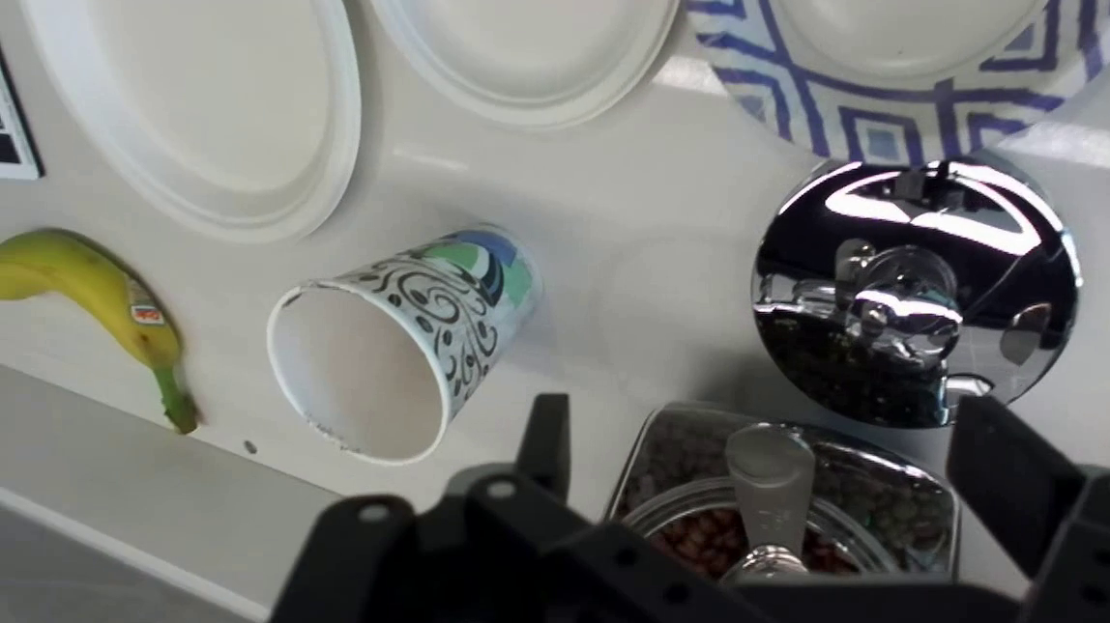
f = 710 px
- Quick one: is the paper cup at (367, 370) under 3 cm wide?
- no
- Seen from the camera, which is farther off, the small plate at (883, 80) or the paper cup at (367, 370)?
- the paper cup
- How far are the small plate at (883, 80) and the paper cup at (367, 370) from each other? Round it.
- 25 cm
